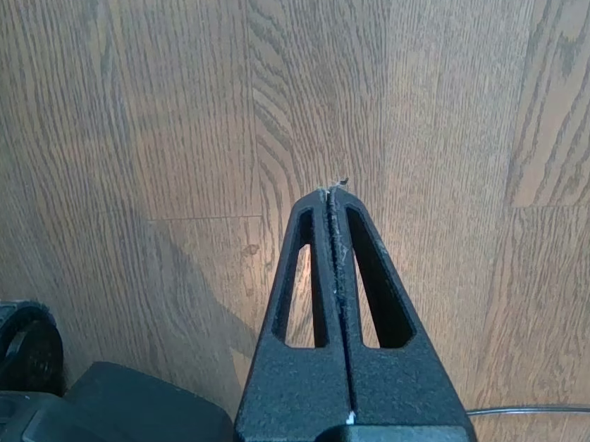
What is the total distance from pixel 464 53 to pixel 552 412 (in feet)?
1.543

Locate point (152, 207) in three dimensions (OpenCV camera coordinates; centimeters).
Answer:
(-15.0, -1.4, 47.3)

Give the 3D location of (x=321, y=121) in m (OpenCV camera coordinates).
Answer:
(0.025, -0.095, 0.431)

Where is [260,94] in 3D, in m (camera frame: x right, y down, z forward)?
(-0.032, -0.119, 0.424)

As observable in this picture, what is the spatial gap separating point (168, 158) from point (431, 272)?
0.303m

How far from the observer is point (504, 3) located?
0.384 meters

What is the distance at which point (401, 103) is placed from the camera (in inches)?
16.58

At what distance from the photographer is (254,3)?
392 mm

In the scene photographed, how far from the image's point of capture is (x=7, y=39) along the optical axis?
1.341 feet

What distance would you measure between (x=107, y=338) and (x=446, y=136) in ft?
1.477

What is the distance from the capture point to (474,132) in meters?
0.429

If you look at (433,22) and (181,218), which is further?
(181,218)

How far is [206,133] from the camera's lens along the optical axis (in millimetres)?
440

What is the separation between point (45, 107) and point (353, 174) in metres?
0.308

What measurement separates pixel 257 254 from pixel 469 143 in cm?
24.3

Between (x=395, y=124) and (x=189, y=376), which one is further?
(x=189, y=376)

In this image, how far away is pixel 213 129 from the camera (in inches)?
17.25

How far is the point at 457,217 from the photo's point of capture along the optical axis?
465 mm

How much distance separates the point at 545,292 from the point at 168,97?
452 mm

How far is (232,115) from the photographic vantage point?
1.419ft

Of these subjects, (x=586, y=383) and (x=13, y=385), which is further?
(x=586, y=383)
